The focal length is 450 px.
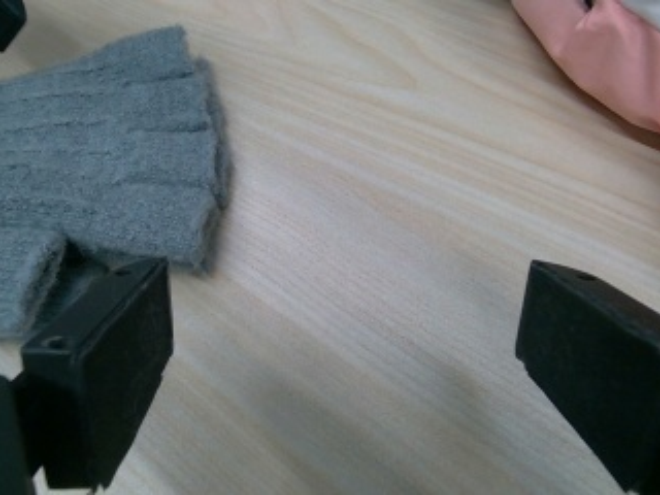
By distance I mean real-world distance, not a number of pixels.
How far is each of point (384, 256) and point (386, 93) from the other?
0.233 feet

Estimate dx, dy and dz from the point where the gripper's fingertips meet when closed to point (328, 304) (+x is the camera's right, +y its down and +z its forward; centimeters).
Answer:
(-0.2, 0.8, 2.2)

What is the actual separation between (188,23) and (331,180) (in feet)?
0.361

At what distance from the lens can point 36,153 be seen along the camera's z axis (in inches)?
5.93

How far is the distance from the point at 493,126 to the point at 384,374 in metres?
0.099

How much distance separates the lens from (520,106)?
0.171 m

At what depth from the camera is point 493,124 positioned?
6.57 inches

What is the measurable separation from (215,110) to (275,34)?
0.174ft

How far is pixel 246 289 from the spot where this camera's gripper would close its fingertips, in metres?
0.037

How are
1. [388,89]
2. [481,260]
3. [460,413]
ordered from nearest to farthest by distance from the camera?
[460,413]
[481,260]
[388,89]

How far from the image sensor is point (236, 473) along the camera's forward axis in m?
0.113

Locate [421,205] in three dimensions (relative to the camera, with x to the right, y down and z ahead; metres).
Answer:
(0.030, -0.014, 0.151)

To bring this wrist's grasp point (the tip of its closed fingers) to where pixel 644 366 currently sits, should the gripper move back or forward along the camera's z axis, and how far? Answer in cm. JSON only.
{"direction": "back", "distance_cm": 4.6}

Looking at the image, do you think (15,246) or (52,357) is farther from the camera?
(15,246)

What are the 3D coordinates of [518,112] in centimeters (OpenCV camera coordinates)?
(6.9, -5.0, 16.9)

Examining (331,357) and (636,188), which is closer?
(331,357)

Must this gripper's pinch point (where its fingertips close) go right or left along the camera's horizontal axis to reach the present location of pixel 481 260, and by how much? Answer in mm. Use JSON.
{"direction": "right", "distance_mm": 45}

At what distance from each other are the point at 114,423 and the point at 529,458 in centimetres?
9.9

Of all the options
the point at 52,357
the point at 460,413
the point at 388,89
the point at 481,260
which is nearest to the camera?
the point at 52,357

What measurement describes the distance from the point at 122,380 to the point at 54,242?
0.270 feet

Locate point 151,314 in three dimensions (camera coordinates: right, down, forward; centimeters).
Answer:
(-3.4, 1.3, 8.3)

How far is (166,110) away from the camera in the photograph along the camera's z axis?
16.0cm

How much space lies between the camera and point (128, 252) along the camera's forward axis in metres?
0.133

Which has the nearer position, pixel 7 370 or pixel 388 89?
pixel 7 370

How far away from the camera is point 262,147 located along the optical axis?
16.4 cm

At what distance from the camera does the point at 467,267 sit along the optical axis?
14.0 cm

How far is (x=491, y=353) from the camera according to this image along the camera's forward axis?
12.7 cm
